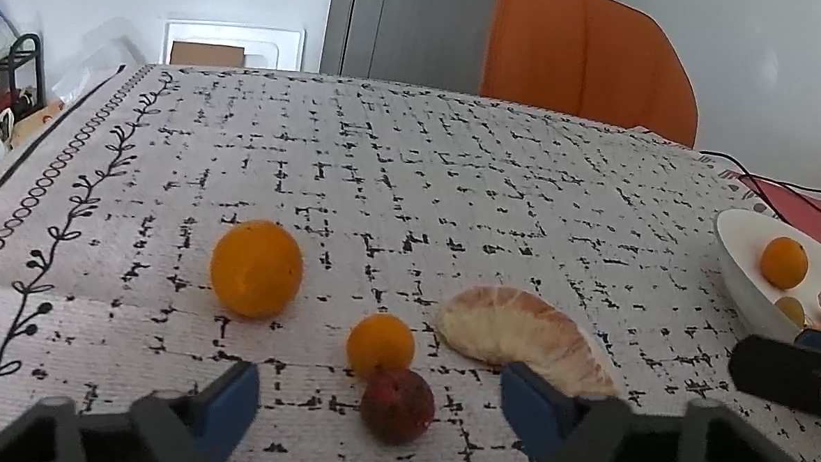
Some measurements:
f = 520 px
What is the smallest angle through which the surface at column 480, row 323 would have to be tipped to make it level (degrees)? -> 28
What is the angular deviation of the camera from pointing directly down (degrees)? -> 59
